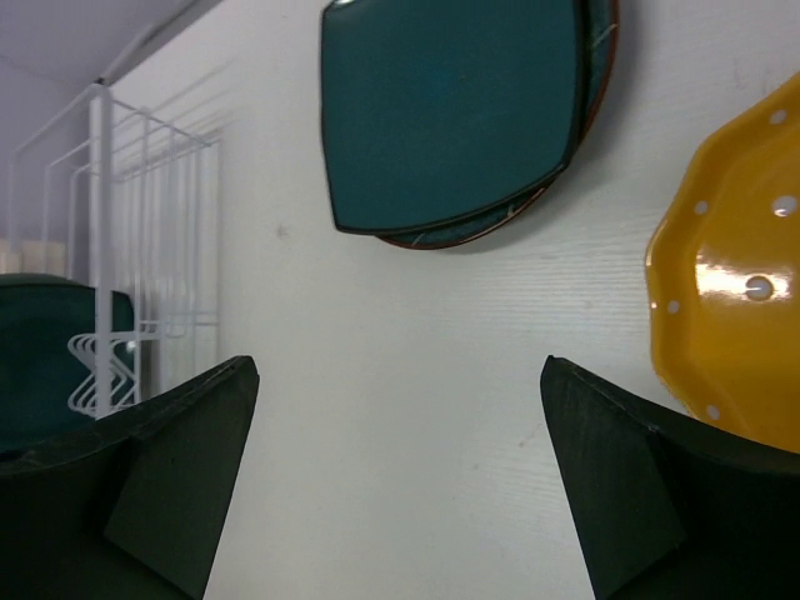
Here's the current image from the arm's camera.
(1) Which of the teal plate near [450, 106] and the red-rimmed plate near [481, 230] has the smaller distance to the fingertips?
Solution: the red-rimmed plate
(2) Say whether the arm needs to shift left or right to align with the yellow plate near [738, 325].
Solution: right
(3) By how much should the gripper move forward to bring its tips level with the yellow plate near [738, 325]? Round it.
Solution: 5 cm
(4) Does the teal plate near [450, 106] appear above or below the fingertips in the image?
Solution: above
